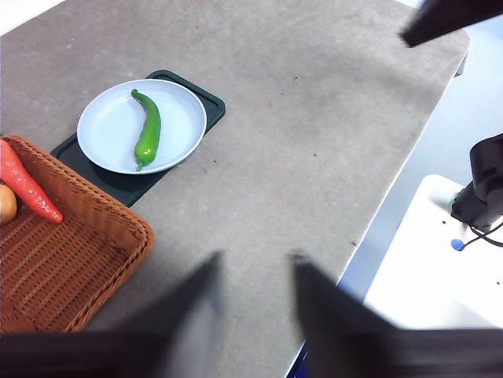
**Could you tell me the width of the blue plate?**
0.201 m.

**The wicker basket or the pepper at 145,149, farther from camera?**
The pepper.

**The blue plate — depth?**
0.604 m.

